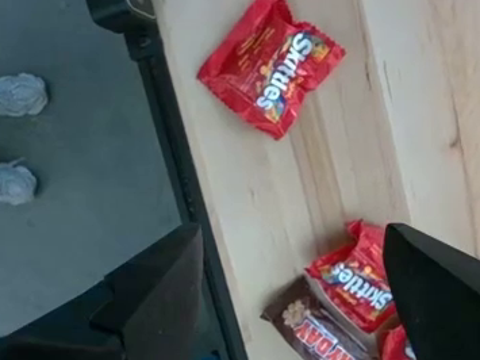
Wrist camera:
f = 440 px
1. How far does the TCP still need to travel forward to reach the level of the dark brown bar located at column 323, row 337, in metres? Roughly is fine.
0.15 metres
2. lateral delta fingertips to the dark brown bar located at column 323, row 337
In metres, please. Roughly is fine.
0.03 metres right
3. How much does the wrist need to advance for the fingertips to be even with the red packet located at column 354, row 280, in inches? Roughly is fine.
6 inches
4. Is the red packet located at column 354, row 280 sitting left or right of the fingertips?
right
